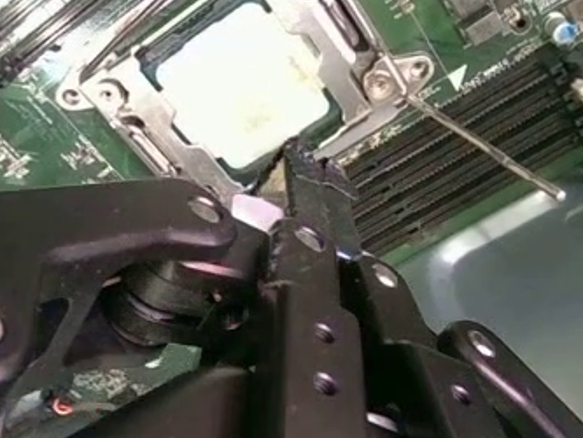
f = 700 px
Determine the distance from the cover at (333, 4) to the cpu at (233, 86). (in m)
0.038 m.

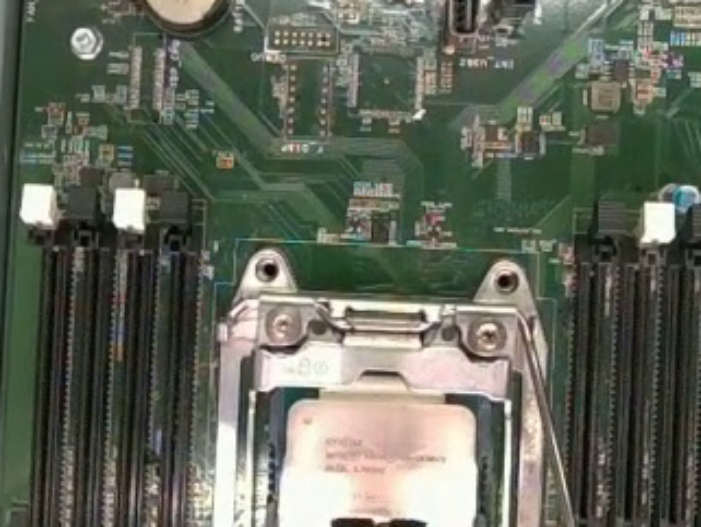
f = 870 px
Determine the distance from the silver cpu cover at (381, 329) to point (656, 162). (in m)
0.076 m.

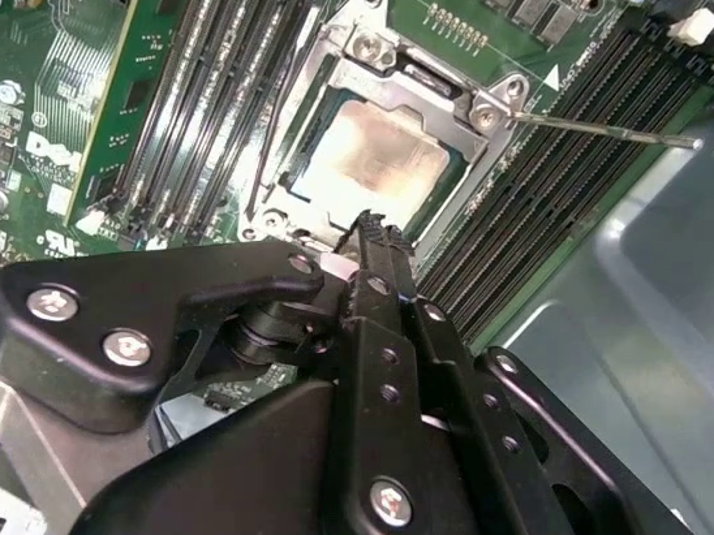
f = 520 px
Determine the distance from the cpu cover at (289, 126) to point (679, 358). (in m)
0.143 m.

